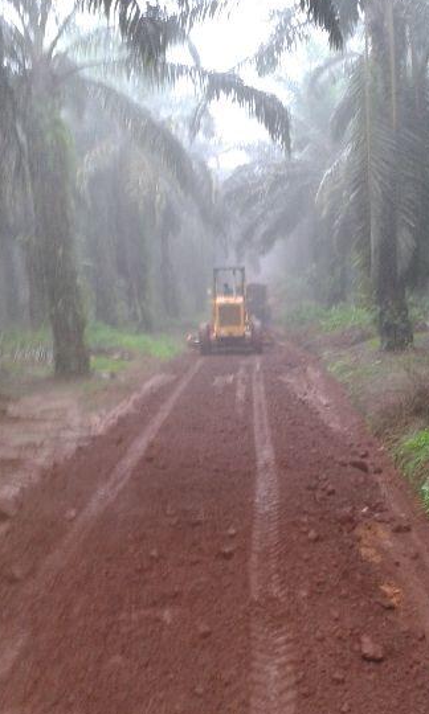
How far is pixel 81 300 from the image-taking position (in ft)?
50.0

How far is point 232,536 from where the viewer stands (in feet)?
20.0

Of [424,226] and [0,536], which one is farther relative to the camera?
[424,226]

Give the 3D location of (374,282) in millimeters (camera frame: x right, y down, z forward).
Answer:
(3140, -1469, 14953)

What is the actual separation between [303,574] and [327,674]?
129 cm

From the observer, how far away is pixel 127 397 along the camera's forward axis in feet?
43.3

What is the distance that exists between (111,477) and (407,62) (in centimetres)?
1157

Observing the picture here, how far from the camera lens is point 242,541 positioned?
5.97m

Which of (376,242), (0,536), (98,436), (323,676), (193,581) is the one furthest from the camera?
(376,242)

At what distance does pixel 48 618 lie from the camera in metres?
4.73

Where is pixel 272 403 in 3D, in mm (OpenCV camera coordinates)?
(917, 750, 12049)

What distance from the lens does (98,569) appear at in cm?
549

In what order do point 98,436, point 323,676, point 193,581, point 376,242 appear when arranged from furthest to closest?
point 376,242 > point 98,436 > point 193,581 > point 323,676

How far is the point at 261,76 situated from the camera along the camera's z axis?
17.1 metres

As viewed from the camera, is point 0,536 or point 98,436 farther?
point 98,436

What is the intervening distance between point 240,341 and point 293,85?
12.7 meters

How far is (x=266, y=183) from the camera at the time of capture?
25.7 m

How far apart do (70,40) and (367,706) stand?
14.7m

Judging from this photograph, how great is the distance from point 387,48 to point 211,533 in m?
11.1

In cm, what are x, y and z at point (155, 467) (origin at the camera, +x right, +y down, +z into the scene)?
(-64, 121, 826)

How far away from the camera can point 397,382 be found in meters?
11.7

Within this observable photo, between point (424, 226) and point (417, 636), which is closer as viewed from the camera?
point (417, 636)

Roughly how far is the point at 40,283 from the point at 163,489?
8.90 meters
